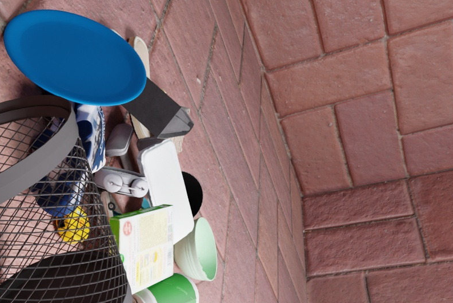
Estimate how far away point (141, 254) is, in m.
0.884
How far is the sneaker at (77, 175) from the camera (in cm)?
82.6
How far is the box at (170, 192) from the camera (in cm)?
106.4
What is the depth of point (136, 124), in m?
1.173
